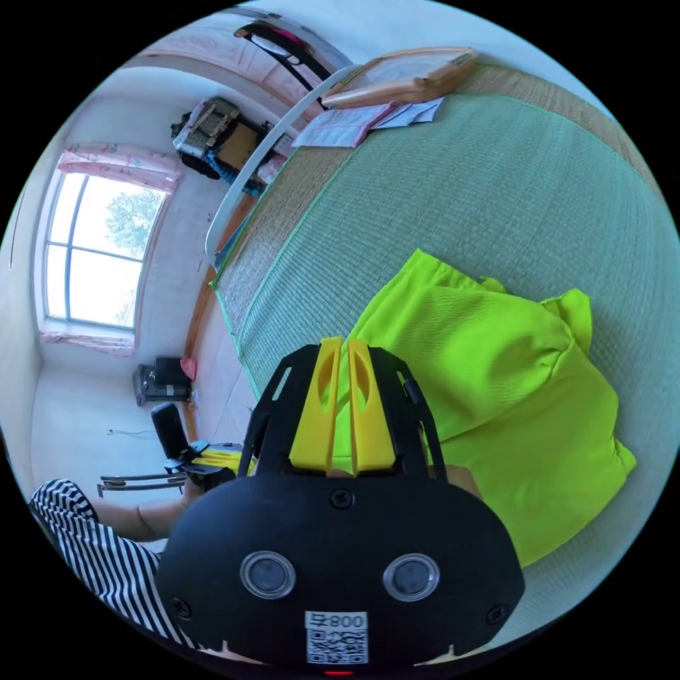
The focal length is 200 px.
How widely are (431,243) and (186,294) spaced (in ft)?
15.034

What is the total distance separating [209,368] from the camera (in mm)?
2971

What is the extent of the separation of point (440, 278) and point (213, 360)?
11.401 ft

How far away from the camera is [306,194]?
50.6 cm

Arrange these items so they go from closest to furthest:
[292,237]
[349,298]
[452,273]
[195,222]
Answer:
1. [452,273]
2. [349,298]
3. [292,237]
4. [195,222]

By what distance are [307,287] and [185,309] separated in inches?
177.50

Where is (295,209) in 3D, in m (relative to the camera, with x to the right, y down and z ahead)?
(-0.155, -0.432, 0.527)

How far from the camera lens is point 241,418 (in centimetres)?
213.4

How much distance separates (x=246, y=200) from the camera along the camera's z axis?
2.469 meters

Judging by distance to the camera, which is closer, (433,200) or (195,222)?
(433,200)

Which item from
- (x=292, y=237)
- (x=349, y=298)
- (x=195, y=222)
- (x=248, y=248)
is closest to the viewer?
(x=349, y=298)

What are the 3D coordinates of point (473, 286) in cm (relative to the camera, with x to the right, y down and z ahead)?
(17.2, -8.1, 22.6)

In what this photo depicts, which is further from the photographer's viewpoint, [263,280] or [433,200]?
[263,280]

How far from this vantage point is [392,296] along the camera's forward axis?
0.966 ft

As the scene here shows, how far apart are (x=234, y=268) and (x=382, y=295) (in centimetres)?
69.3

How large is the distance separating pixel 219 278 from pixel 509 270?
0.989m

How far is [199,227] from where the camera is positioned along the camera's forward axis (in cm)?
258.6

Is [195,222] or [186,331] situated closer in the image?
[195,222]

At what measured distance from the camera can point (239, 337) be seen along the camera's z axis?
0.588 metres

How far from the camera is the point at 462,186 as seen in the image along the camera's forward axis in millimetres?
252

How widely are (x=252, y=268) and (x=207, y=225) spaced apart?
11.455ft

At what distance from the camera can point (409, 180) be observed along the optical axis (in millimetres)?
314

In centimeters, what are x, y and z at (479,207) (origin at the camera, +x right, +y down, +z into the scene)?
(22.6, -23.4, 23.8)
